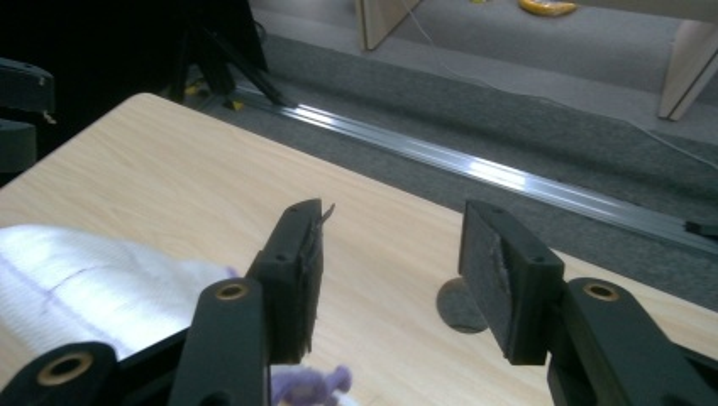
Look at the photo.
Find out if point (x=27, y=158) is farther than 0.26 m from the camera

no

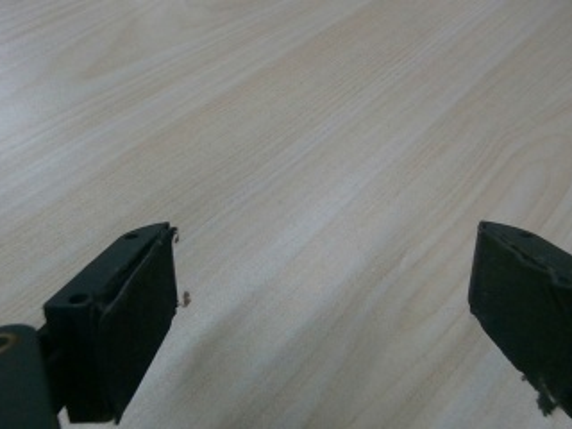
Find out if point (x=272, y=354) is farther than 0.3 m from the camera

no

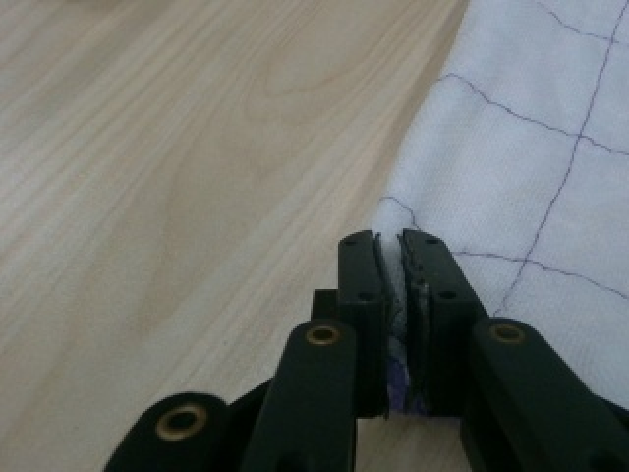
Find out if point (x=136, y=311) is farther than 0.088 m from the camera

yes

